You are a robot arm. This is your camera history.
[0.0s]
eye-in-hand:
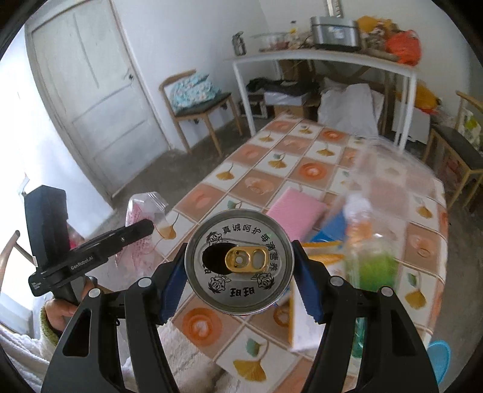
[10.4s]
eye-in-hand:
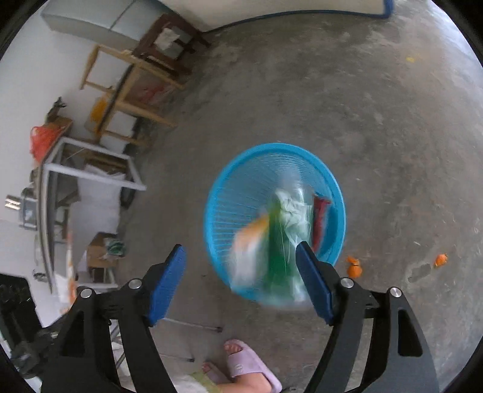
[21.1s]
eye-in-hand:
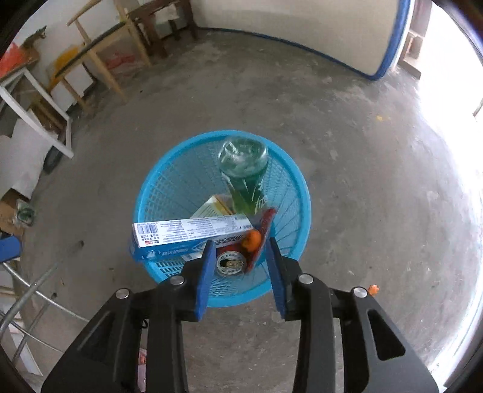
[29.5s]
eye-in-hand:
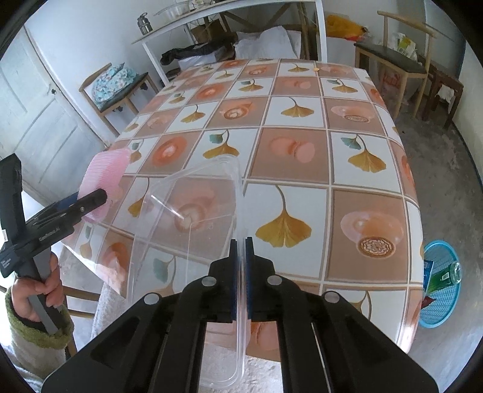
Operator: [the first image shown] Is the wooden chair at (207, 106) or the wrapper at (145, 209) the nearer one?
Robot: The wrapper
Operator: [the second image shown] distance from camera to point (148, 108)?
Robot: 119 centimetres
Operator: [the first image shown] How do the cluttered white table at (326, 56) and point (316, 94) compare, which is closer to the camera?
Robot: The cluttered white table at (326, 56)
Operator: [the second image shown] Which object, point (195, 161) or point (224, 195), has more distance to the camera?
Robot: Point (195, 161)
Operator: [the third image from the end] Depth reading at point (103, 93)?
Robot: 141 centimetres
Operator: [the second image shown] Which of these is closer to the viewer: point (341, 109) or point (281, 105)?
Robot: Point (341, 109)
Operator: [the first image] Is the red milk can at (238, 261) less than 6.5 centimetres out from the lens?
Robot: No
